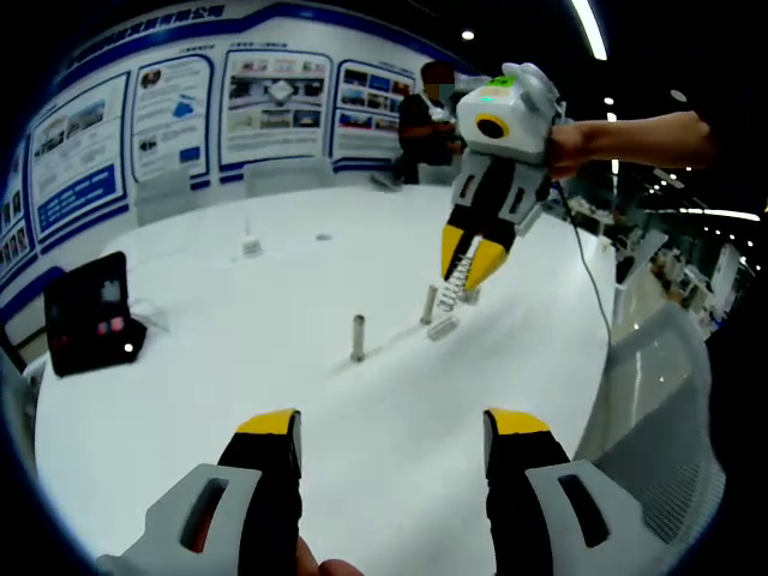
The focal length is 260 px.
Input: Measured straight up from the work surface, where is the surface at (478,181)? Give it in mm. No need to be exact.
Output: 198 millimetres
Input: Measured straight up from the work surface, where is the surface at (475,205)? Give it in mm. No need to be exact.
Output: 177 millimetres
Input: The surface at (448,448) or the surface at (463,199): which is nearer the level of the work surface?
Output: the surface at (448,448)
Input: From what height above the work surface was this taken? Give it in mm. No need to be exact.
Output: 215 millimetres
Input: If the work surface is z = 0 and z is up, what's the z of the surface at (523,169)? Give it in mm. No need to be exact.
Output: 220 millimetres
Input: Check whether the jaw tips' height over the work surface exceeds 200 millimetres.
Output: no
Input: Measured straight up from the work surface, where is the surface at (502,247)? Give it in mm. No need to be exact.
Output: 155 millimetres
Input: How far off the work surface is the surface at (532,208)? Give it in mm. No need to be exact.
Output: 191 millimetres
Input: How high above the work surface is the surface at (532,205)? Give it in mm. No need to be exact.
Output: 193 millimetres
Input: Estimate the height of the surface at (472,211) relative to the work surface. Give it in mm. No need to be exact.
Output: 171 millimetres
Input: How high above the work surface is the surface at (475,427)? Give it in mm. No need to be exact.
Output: 0 millimetres
